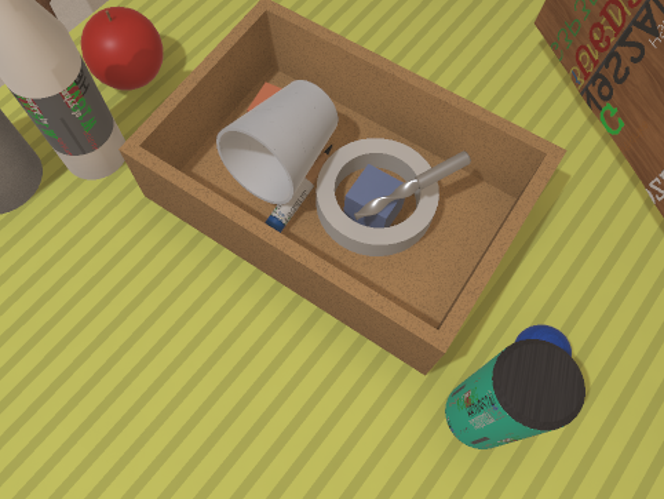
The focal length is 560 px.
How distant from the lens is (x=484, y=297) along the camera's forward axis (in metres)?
0.485

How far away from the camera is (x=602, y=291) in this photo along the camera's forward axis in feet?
1.609

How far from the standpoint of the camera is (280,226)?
19.20 inches

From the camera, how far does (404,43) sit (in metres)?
0.601

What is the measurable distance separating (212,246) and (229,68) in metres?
0.162

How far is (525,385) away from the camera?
32.0cm

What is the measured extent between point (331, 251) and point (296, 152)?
9.7 centimetres

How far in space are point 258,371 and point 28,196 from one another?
0.272 m

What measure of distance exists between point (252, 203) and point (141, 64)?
168mm

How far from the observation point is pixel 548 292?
0.488 m

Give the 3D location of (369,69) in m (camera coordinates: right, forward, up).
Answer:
(0.033, 0.498, 0.157)

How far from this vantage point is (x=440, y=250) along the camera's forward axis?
499 mm

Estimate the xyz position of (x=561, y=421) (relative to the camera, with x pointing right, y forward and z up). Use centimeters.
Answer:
(12.8, 31.3, -9.6)

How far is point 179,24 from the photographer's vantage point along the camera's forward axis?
604 millimetres

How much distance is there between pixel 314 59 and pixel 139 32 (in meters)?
0.163

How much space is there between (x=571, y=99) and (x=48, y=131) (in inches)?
19.26

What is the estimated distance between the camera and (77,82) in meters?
0.429

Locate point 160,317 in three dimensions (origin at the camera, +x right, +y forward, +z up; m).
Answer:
(-0.146, 0.468, -0.058)
